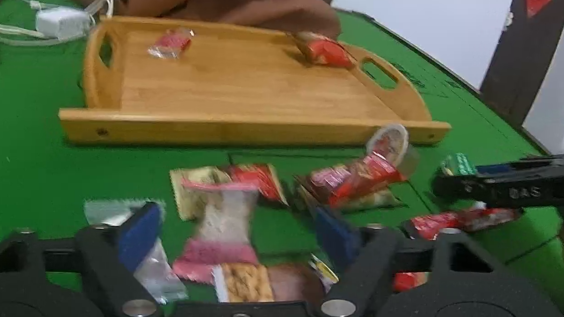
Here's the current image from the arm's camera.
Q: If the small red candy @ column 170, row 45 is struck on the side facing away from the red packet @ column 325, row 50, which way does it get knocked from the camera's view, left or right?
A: right
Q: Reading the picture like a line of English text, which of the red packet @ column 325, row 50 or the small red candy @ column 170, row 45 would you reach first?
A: the small red candy
